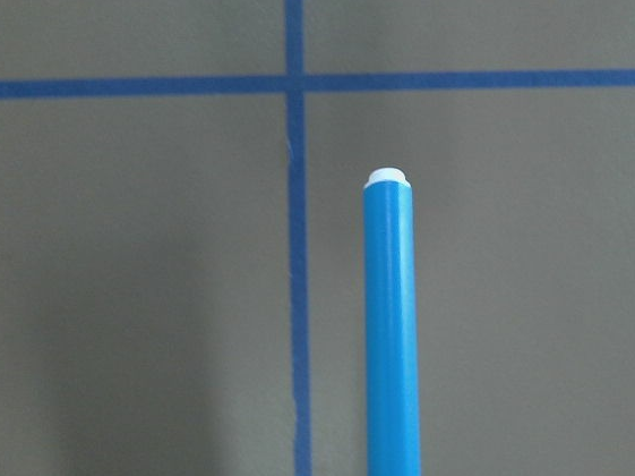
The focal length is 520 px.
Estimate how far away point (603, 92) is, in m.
0.309
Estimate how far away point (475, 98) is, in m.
0.300
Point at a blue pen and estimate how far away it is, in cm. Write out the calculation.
Pixel: (392, 338)
Opposite edges: (367, 355), (415, 354)
Apparent span = √((415 − 367)² + (355 − 354)²) = 48 px
Physical span ≈ 1.3 cm
Depth = focal length × physical span / apparent span = 520 × 1.3 / 48 = 14.1 cm
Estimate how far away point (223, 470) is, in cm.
30.2
